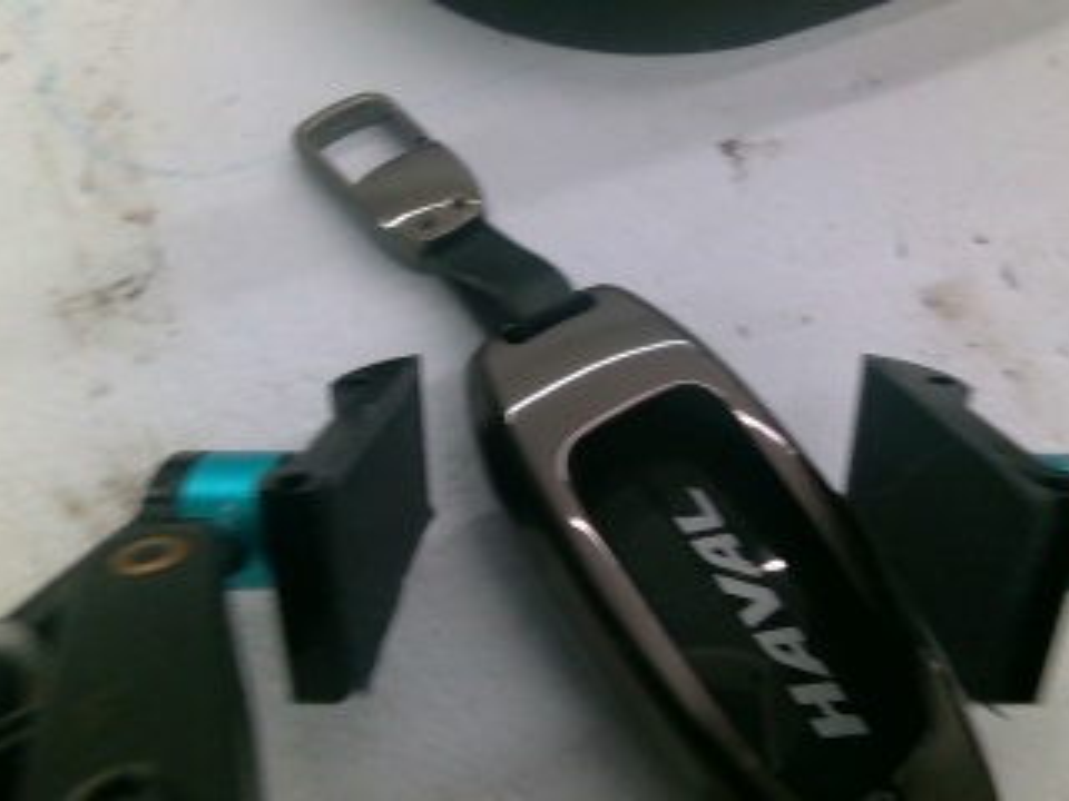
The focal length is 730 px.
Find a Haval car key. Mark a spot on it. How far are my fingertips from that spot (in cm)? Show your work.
Where the fingertips would meet: pixel (636, 448), depth ≈ 11.4 cm
Haval car key: pixel (749, 629), depth ≈ 9.6 cm
Ahead = object depth - fingertip depth = 9.6 - 11.4 = -1.8 cm
Right of the fingertips ≈ 1.4 cm
Down from the fingertips ≈ 2.3 cm
Straight-line distance = √(ahead² + right² + down²) = √((-1.8)² + 1.4² + 2.3²) = 3.2 cm
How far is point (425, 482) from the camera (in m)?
0.109
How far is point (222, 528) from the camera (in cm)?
7.3
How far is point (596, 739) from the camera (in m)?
0.098
